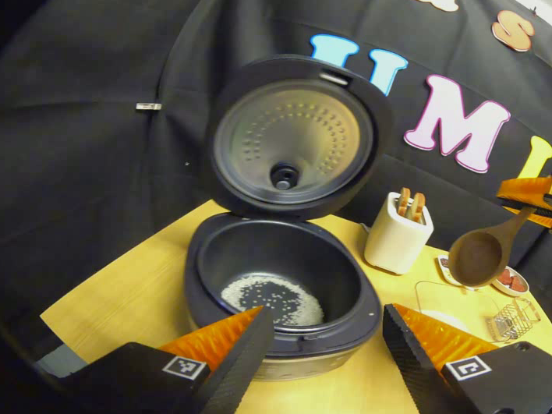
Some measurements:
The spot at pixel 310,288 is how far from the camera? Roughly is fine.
approximately 0.38 metres
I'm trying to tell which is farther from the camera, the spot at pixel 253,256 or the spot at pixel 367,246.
the spot at pixel 367,246
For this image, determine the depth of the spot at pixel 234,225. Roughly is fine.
approximately 0.34 metres
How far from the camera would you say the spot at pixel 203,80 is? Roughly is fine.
approximately 0.75 metres
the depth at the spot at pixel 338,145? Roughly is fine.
approximately 0.31 metres
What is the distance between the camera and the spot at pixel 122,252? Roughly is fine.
approximately 0.86 metres
